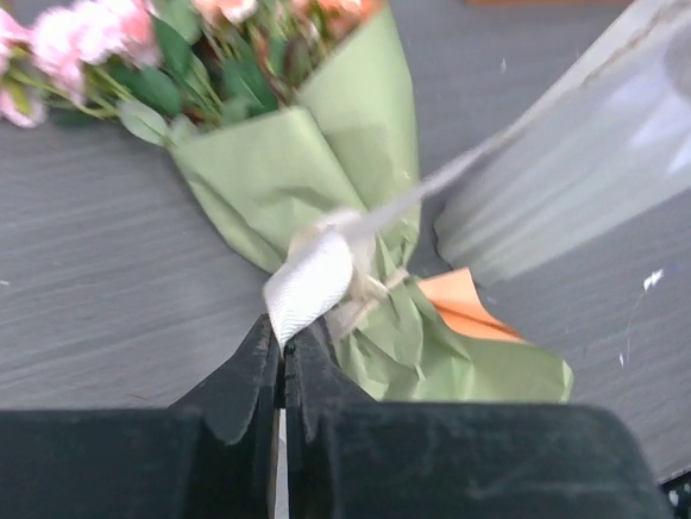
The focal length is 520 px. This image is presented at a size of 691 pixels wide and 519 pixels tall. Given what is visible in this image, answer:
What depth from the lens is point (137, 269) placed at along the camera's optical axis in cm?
35.9

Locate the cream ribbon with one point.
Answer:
(309, 283)

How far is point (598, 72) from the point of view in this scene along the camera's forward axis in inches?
11.14

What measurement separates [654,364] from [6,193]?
21.31 inches

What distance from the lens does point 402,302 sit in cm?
34.5

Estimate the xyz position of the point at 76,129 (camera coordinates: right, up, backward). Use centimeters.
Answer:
(-20.9, 10.1, -37.8)

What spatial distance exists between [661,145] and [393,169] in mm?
151

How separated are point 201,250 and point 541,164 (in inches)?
9.32

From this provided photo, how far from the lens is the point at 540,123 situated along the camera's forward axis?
32.1 centimetres

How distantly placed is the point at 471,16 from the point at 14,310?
0.50 meters

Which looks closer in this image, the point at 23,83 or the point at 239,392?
the point at 239,392

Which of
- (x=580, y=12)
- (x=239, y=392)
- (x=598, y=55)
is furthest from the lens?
(x=580, y=12)

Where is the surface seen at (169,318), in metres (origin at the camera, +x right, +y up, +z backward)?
(-0.126, -0.042, -0.355)

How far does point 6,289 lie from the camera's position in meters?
0.33

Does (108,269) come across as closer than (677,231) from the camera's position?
Yes

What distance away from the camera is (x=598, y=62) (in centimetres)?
28.3

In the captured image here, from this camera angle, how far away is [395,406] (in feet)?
0.12

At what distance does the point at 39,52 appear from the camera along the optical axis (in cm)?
32.7
